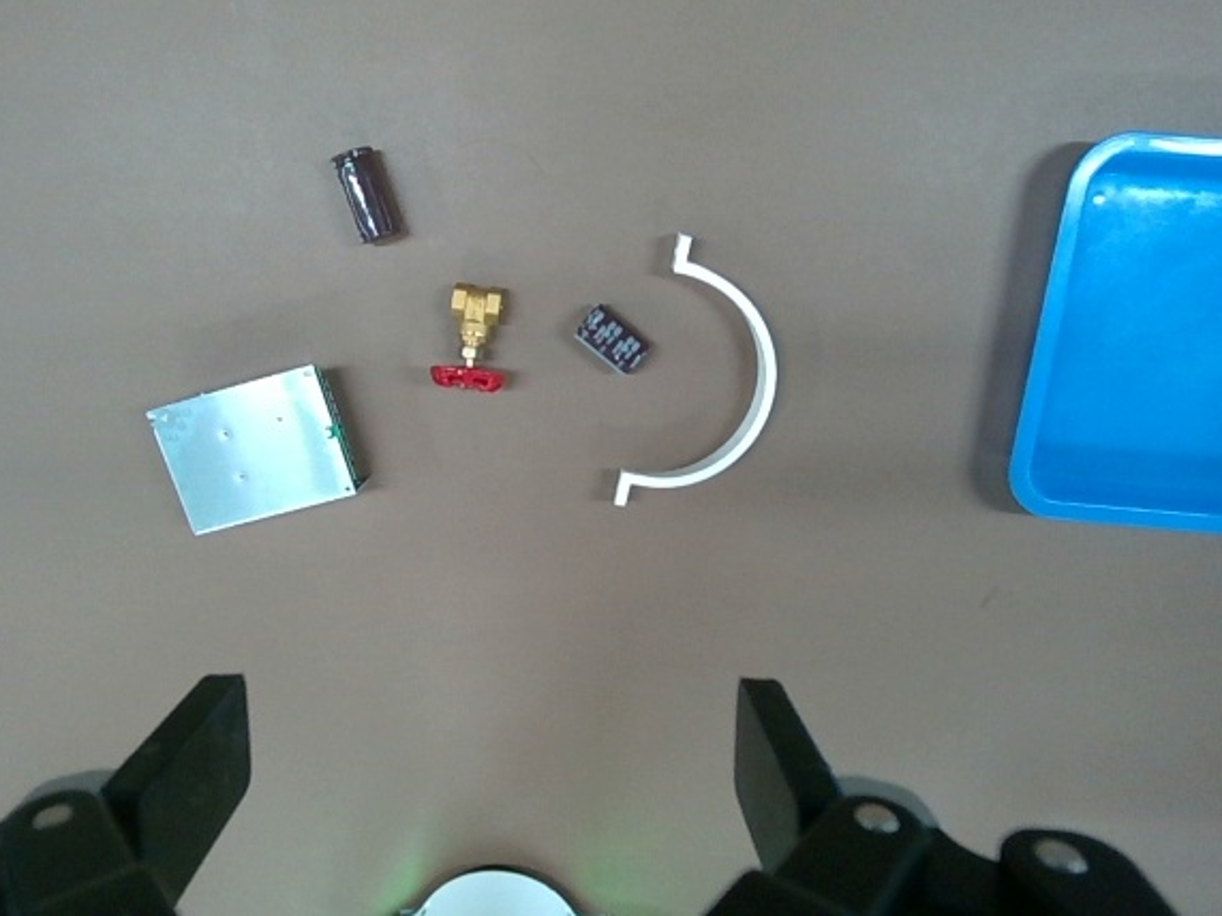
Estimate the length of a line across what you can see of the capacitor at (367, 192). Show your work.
Real size ~ 6.5 cm
Edge pixels: (353, 148), (384, 242)
Size in pixels = sqrt((384 - 353)**2 + (242 - 148)**2) = 99 px
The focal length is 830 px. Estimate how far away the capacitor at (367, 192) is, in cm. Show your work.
Distance from the camera = focal length * real size / size in pixels = 830 * 6.5 / 99 = 54.5 cm
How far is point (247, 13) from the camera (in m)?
0.563
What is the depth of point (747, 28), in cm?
55.2
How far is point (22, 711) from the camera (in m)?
0.690
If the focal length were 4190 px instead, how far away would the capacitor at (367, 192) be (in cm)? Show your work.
Distance from the camera = focal length * real size / size in pixels = 4190 * 6.5 / 99 = 275.1 cm
